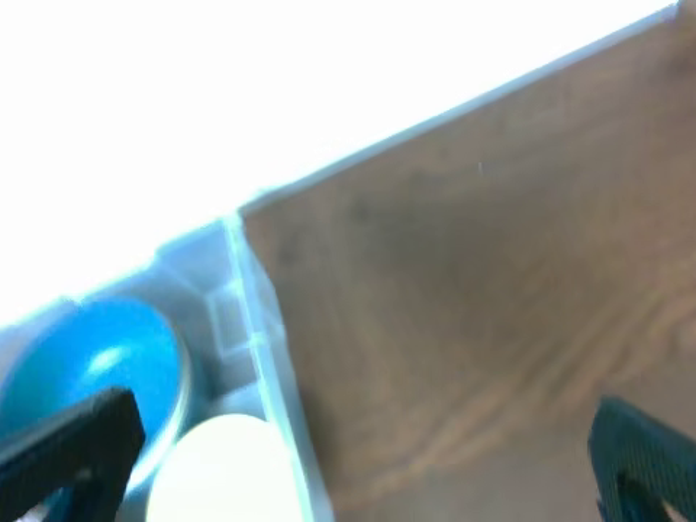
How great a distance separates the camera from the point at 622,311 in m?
0.407

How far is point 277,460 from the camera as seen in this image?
383 mm

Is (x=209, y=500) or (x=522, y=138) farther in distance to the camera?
(x=522, y=138)

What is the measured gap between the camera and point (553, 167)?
0.499 m

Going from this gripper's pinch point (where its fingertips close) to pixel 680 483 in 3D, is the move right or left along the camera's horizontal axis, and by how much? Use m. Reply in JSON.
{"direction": "right", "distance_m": 0.047}

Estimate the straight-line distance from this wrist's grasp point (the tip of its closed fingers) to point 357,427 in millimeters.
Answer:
342

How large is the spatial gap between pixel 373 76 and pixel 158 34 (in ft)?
0.695

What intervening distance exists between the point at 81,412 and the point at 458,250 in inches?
16.91

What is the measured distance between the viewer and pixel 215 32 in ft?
1.296

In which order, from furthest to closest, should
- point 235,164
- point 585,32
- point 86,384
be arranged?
1. point 585,32
2. point 235,164
3. point 86,384

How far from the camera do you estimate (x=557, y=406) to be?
383 millimetres

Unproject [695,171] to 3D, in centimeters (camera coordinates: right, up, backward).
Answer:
(34.5, 8.8, -45.5)

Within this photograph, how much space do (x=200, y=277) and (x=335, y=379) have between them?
20.7cm

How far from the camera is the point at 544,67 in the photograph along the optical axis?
1.875ft

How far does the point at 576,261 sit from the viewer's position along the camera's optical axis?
44.1cm

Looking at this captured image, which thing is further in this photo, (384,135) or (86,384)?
(384,135)

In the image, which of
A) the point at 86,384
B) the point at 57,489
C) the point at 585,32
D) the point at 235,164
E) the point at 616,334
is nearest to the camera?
the point at 57,489

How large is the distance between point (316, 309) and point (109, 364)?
0.208 metres

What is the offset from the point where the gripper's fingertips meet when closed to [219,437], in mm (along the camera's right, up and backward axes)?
(-105, -108, -286)

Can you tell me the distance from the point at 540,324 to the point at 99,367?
0.420m

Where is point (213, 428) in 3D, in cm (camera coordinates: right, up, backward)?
(-10.8, -13.6, -38.3)

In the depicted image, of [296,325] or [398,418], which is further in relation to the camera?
[296,325]

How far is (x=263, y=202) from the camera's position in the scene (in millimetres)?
572

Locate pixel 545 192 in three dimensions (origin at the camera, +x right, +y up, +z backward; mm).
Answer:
(207, 72, -486)

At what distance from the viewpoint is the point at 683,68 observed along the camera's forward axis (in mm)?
520

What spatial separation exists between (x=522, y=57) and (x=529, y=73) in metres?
0.029

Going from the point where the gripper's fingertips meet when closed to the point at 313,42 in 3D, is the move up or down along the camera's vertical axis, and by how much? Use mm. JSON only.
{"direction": "up", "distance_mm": 238}
